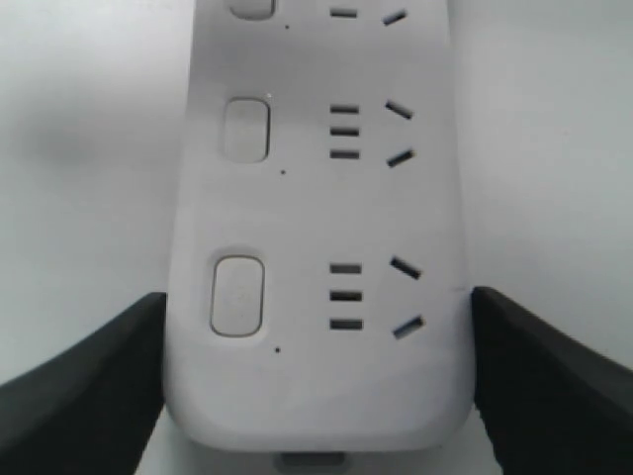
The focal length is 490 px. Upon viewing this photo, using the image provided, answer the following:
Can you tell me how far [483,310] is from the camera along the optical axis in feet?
0.352

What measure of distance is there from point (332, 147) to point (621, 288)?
0.097 metres

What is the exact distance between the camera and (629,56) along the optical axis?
0.548 ft

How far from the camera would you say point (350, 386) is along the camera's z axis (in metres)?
0.100

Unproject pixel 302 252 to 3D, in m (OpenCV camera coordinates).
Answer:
(-0.003, 0.008, 0.107)

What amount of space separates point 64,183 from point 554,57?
0.159 metres

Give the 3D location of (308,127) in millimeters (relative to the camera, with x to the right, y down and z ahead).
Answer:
(-2, -21, 118)

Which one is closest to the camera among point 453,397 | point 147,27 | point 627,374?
point 627,374

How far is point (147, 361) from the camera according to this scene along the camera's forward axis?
98 millimetres

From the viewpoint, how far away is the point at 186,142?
11.5 centimetres

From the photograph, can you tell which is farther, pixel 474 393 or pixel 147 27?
pixel 147 27

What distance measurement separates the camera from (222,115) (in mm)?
118

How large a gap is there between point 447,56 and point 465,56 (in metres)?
0.039

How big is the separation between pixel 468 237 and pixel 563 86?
2.48 inches

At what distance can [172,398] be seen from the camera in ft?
0.338

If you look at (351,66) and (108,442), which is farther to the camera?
(351,66)

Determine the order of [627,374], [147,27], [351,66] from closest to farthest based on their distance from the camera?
[627,374] < [351,66] < [147,27]

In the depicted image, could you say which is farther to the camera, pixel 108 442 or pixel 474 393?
pixel 474 393

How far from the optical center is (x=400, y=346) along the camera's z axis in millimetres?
103

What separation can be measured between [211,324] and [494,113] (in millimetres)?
111

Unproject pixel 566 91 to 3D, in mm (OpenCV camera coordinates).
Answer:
(83, -41, 161)

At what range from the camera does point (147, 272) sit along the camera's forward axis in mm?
134

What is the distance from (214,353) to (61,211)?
66 mm
